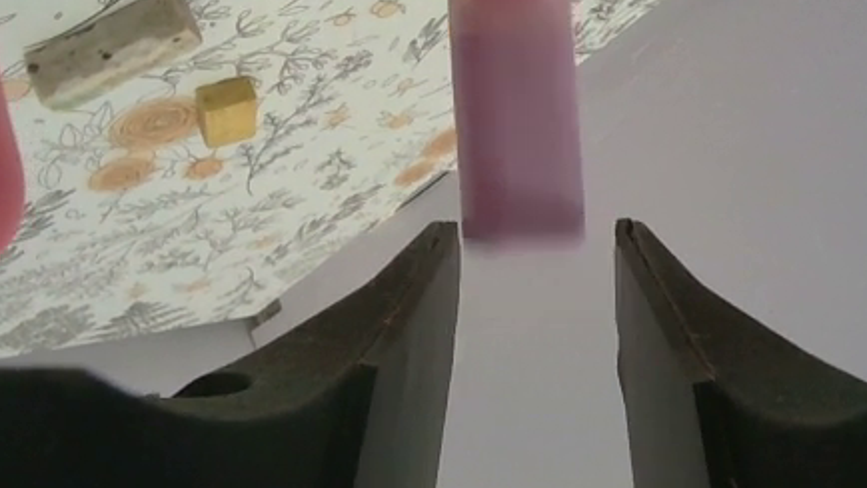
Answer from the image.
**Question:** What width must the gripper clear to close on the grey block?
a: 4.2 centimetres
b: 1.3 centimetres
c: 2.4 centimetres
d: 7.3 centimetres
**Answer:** c

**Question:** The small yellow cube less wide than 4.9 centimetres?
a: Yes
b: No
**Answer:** a

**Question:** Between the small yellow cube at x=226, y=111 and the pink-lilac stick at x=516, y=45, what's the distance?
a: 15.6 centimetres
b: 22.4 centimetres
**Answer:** b

